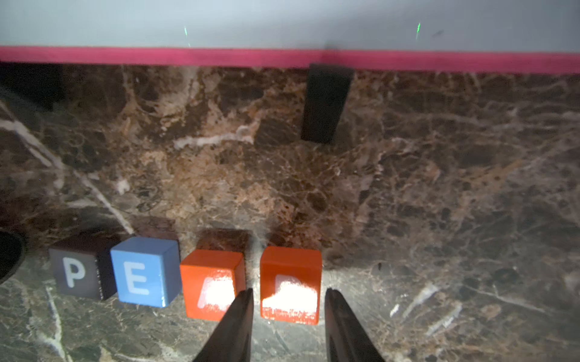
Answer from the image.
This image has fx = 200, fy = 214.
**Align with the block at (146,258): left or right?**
left

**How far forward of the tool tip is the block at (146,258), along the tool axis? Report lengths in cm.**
1.6cm

